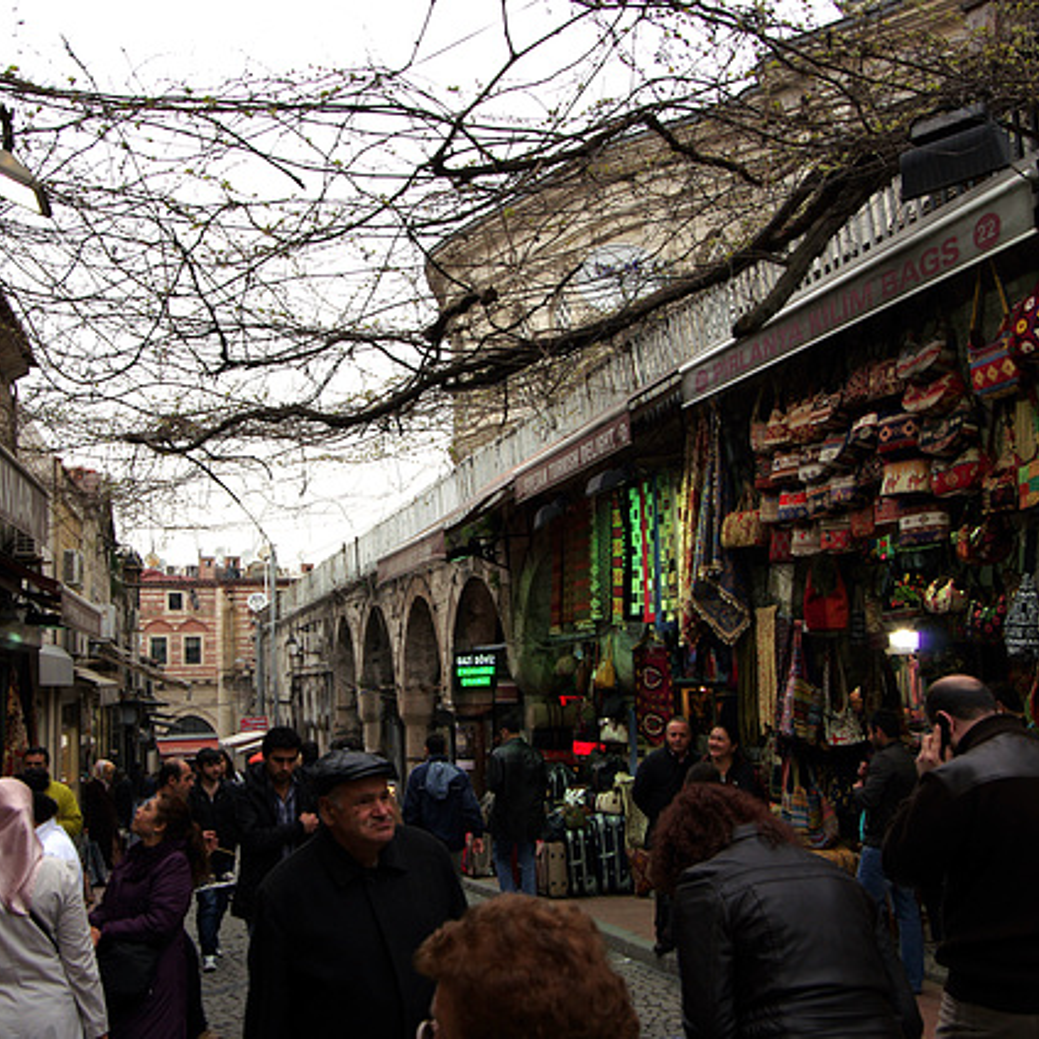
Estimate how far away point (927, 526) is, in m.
6.84
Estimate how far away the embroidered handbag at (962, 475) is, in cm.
656.6
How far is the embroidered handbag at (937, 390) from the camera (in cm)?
674.6
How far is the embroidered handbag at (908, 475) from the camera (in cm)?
690.6
